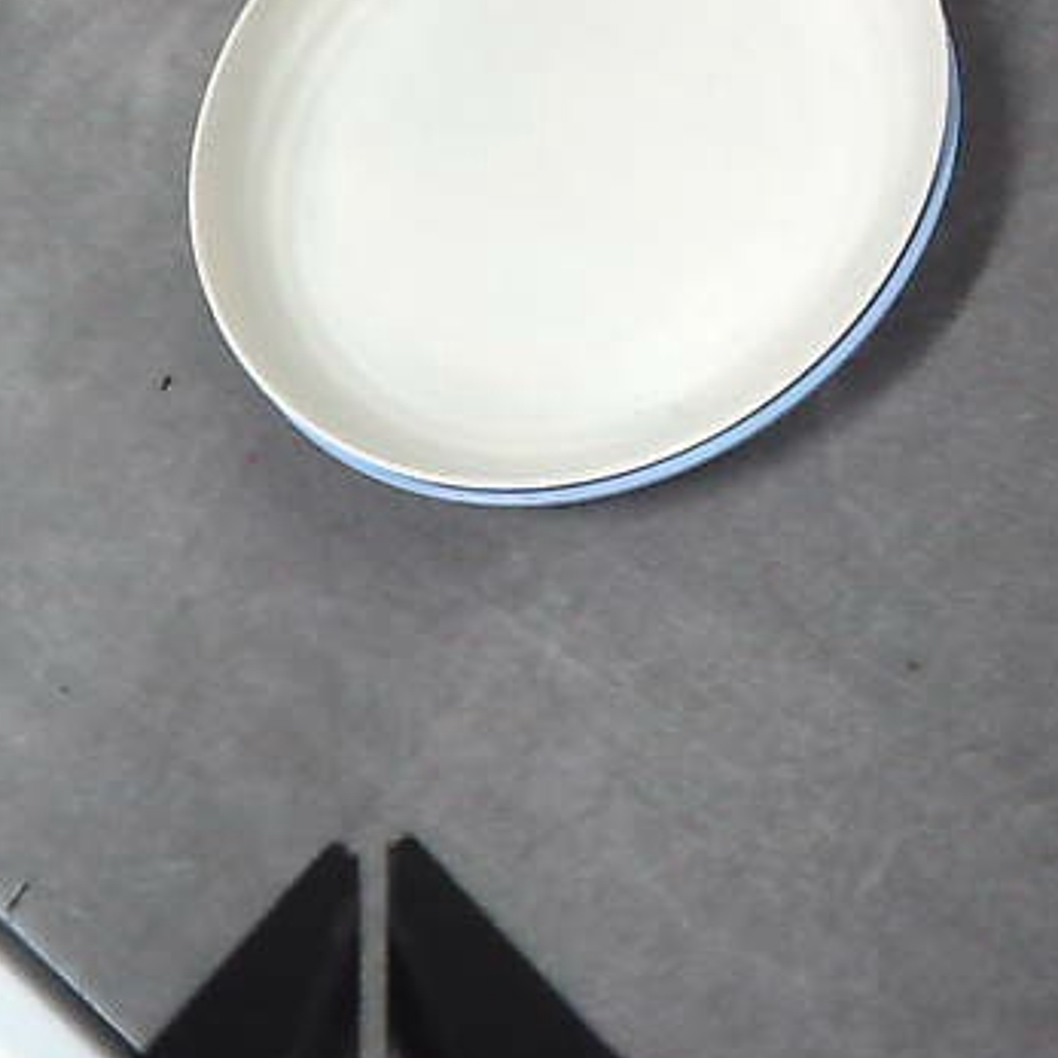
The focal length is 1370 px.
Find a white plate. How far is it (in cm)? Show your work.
Position in the image: (571, 150)
Edge pixels: (190, 167), (952, 167)
Span in the image = 952 − 190 = 762 px
Actual span ≈ 20.6 cm
Depth = focal length × actual span / span in the image = 1370 × 20.6 / 762 = 37.0 cm
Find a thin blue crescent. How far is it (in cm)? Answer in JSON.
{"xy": [919, 248], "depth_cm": 32.1}
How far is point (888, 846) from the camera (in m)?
0.306
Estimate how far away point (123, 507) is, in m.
0.416
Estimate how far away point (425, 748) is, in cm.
35.5
